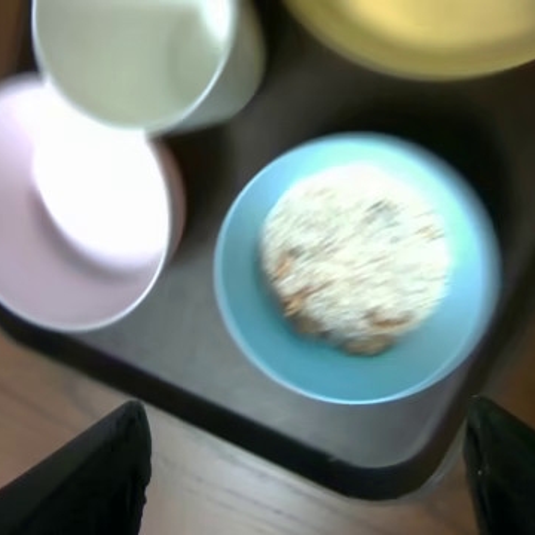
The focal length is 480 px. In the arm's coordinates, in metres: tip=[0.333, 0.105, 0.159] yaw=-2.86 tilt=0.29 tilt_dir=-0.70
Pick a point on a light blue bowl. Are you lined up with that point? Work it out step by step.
Light blue bowl: at (250, 297)
Where the gripper would land: (349, 276)
Offset right in the picture ≈ -0.047 m
Offset up in the picture ≈ -0.009 m
Picture right, in the arm's axes = (cos(yaw), sin(yaw)) = (cos(-2.86), sin(-2.86)) = (-0.961, -0.278)
Picture up, in the arm's axes = (-sin(yaw), cos(yaw)) = (0.278, -0.961)
Move = offset right × picture right + offset up × picture up = -0.047 × (-0.961, -0.278) + (-0.009) × (0.278, -0.961) = (0.043, 0.022) m
Goal = tip + move = (0.333, 0.105) + (0.043, 0.022) = (0.376, 0.127) m
Length of the move = √(0.043² + 0.022²) = 0.048 m
Lined up (within 0.02 m)? 0.048 ≥ 0.02, so no
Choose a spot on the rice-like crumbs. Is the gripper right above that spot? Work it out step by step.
Rice-like crumbs: at (355, 254)
Where the gripper would land: (349, 276)
Offset right in the picture ≈ 0.003 m
Offset up in the picture ≈ 0.011 m
Picture right, in the arm's axes = (cos(yaw), sin(yaw)) = (cos(-2.86), sin(-2.86)) = (-0.961, -0.278)
Picture up, in the arm's axes = (-sin(yaw), cos(yaw)) = (0.278, -0.961)
Move = offset right × picture right + offset up × picture up = 0.003 × (-0.961, -0.278) + 0.011 × (0.278, -0.961) = (0.000, -0.011) m
Goal = tip + move = (0.333, 0.105) + (0.000, -0.011) = (0.333, 0.094) m
Length of the move = √(0.000² + (-0.011)²) = 0.011 m
Lined up (within 0.02 m)? 0.011 < 0.02, so yes
